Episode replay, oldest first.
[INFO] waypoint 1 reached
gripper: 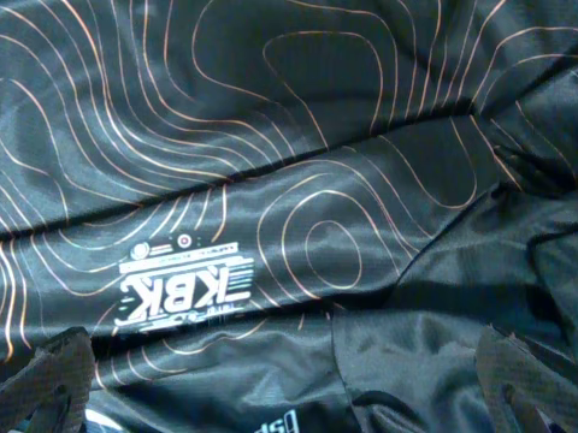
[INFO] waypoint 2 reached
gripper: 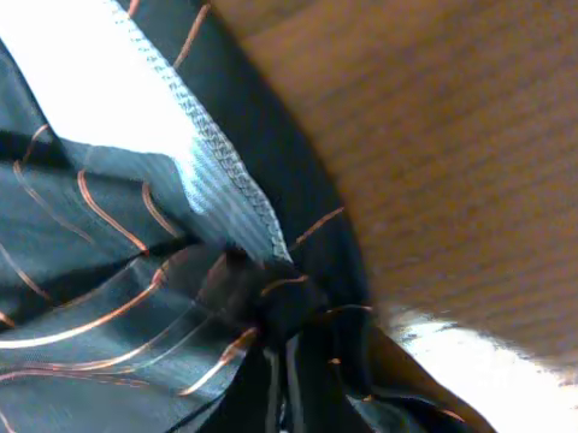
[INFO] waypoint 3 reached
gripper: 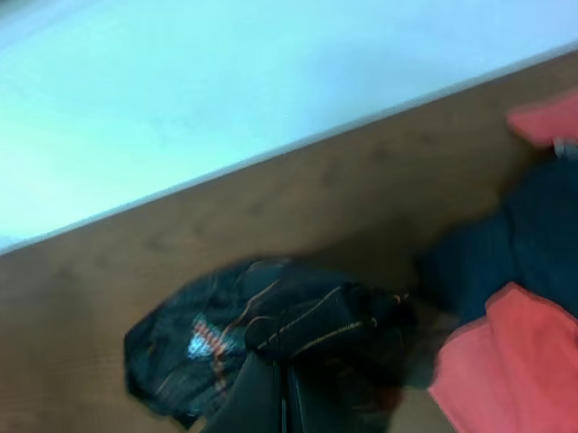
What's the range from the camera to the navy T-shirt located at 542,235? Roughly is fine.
Around 46 cm.
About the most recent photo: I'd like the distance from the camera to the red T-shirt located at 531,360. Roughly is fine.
Looks like 42 cm.
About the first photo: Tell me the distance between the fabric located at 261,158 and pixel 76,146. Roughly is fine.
~10 cm
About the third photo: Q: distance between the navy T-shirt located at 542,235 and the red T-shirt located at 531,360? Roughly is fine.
Best guess: 14 cm.
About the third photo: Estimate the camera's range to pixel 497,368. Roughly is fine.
Roughly 44 cm from the viewpoint.
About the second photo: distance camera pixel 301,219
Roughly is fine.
Somewhere near 9 cm.
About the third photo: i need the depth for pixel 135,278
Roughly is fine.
Depth: 67 cm.
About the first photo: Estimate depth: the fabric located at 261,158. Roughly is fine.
21 cm or so.
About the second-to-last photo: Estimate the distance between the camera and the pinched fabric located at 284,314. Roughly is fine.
Close to 9 cm.
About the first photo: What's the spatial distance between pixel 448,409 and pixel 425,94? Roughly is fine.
Roughly 18 cm in a straight line.
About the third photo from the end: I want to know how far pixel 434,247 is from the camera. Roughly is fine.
Roughly 22 cm.
